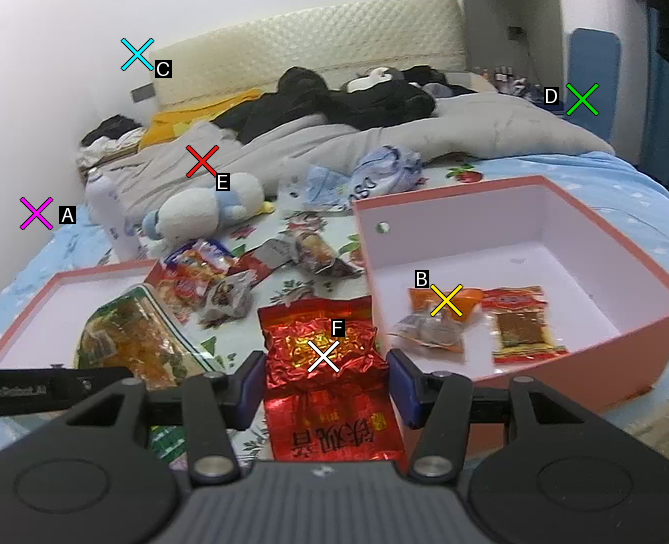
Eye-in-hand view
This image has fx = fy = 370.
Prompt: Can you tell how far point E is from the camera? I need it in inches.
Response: 40.8

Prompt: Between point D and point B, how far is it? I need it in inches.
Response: 68.2

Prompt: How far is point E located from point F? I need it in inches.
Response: 41.0

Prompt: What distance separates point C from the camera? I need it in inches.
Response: 69.5

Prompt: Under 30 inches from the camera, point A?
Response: no

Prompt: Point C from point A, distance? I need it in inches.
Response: 45.1

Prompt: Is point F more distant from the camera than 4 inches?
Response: yes

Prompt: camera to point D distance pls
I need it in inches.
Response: 55.8

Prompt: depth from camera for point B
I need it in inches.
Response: 17.0

